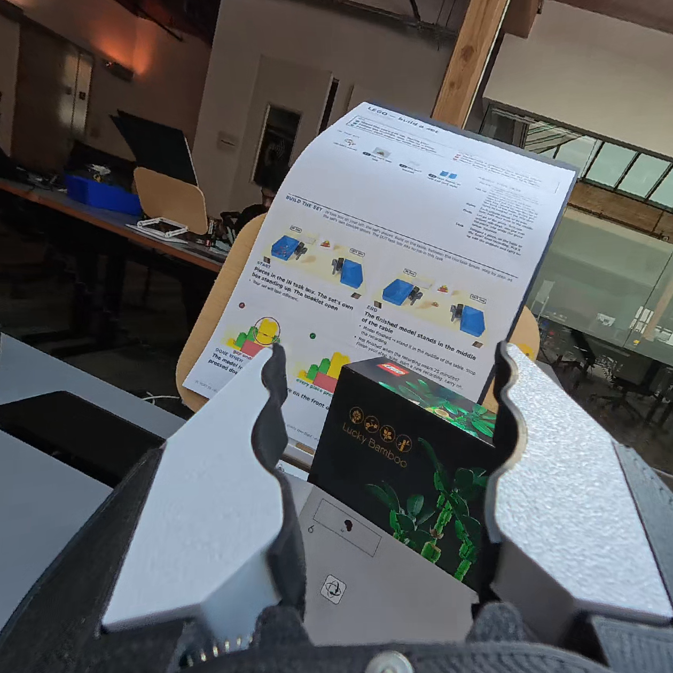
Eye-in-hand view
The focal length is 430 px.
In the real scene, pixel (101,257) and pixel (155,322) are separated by 0.87 m, point to point.
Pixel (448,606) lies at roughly 0.26 m from the camera.
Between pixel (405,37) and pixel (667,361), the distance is 3.86 m.
